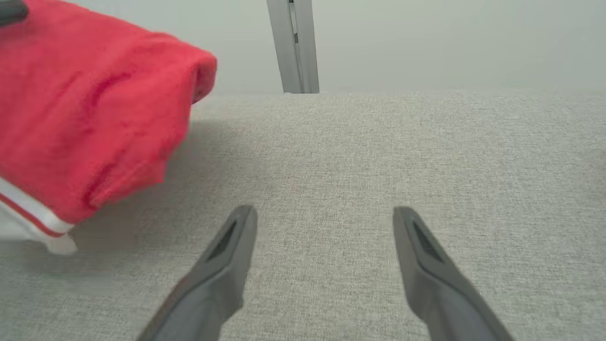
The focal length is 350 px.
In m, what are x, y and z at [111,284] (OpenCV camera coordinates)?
(-0.109, 0.065, 0.196)

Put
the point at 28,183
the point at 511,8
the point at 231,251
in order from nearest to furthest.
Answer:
the point at 231,251, the point at 28,183, the point at 511,8

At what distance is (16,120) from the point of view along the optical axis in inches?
6.48

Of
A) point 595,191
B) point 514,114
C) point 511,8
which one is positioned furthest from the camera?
point 511,8

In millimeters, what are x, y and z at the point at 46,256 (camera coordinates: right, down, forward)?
(-164, 55, 221)

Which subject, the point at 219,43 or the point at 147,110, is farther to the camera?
the point at 219,43

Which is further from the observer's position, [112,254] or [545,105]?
[545,105]

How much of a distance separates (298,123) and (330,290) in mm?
185

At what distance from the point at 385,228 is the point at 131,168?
142 millimetres

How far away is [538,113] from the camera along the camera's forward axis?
0.298 metres

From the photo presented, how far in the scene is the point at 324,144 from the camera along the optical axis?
28.4cm

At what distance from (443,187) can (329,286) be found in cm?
10.6

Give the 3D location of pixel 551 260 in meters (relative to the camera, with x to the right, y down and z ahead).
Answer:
(0.130, 0.047, 0.174)

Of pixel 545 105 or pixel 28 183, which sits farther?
pixel 545 105

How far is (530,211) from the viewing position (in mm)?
203

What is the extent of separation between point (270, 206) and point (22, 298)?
0.154 metres

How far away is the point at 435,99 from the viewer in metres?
0.344

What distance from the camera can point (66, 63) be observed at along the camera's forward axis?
174 mm

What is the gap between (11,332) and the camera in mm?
180

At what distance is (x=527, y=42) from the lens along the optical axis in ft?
1.886

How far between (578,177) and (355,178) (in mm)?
147

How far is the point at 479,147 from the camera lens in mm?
260
